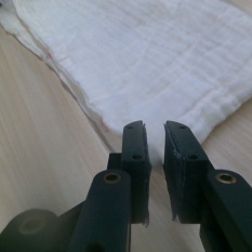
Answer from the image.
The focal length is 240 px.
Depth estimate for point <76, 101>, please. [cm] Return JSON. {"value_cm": 17.9}
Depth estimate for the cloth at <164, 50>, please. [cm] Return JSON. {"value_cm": 18.1}
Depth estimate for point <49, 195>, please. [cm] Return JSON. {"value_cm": 14.2}
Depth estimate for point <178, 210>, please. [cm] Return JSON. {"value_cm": 7.9}
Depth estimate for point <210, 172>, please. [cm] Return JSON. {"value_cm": 7.2}
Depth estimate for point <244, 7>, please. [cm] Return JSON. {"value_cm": 20.0}
